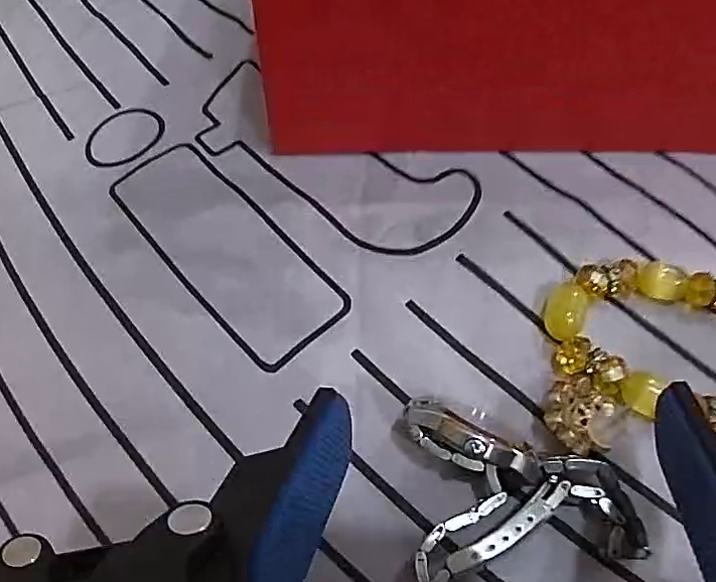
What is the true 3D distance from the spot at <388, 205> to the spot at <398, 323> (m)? 0.035 meters.
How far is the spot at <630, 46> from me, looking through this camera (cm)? 13.6 centimeters.
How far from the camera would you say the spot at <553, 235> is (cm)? 15.8 centimeters.
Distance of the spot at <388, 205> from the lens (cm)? 16.4 centimeters.
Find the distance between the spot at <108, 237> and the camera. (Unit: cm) 16.1 centimeters.
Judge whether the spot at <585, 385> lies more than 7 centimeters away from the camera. Yes.
